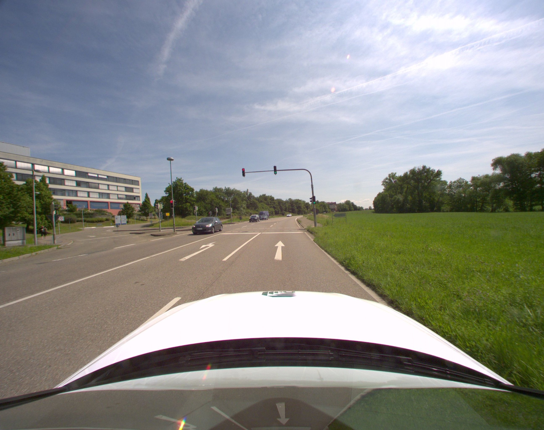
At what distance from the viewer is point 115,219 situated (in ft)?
252

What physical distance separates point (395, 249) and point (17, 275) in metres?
11.0

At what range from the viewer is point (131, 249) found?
10.1 metres

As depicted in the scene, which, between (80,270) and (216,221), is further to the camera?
(216,221)

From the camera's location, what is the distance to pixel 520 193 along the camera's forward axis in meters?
63.8

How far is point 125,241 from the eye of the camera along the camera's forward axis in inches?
586

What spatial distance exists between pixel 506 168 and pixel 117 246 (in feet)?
337

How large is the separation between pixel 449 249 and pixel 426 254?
154 cm

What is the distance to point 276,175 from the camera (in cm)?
2134

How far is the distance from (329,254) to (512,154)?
3847 inches

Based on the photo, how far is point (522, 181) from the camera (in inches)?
2454

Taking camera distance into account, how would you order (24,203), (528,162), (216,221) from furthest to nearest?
1. (528,162)
2. (24,203)
3. (216,221)

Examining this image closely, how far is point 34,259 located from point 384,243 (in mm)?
14318

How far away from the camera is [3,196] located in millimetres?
13260

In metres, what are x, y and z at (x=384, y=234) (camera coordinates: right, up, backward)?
(6.19, -1.17, -11.58)

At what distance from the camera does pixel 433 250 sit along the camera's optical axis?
627 centimetres

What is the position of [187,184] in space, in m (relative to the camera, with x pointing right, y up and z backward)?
(-27.40, 9.07, -62.89)

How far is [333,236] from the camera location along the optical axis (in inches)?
395

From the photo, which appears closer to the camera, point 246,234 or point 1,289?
point 1,289

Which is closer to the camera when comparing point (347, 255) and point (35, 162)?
point (347, 255)

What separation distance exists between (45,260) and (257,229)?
14613 mm

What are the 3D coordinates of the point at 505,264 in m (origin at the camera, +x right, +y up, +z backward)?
(4.74, -1.03, -4.20)

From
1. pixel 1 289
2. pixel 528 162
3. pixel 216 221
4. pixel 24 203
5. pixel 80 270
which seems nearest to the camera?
pixel 1 289
